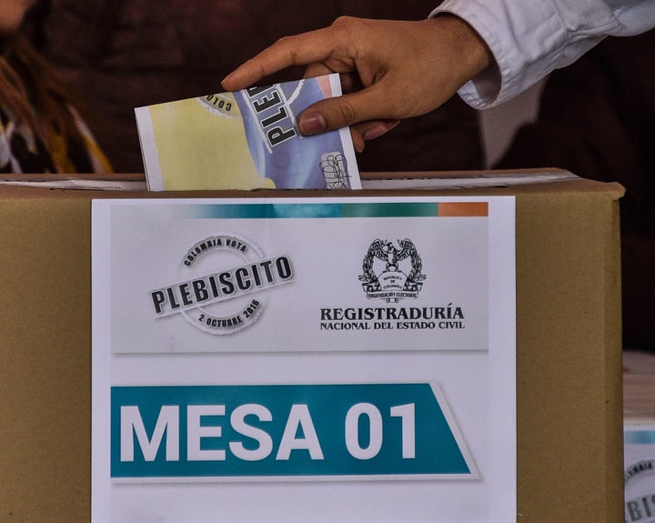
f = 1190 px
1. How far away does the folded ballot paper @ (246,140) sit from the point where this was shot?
Roughly 22.8 inches.
